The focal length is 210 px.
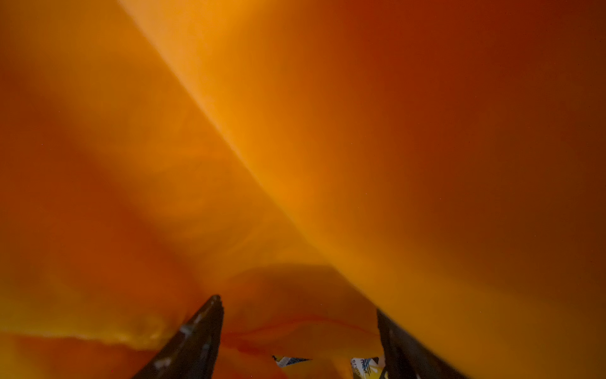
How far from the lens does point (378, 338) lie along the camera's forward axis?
0.573ft

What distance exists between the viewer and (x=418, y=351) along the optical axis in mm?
65

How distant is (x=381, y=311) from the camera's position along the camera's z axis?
0.094 m

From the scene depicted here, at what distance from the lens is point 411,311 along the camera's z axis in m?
0.146

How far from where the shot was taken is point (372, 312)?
17.7 centimetres

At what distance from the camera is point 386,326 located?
0.085 metres

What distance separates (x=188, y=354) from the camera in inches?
2.64

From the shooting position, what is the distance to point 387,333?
8.5cm
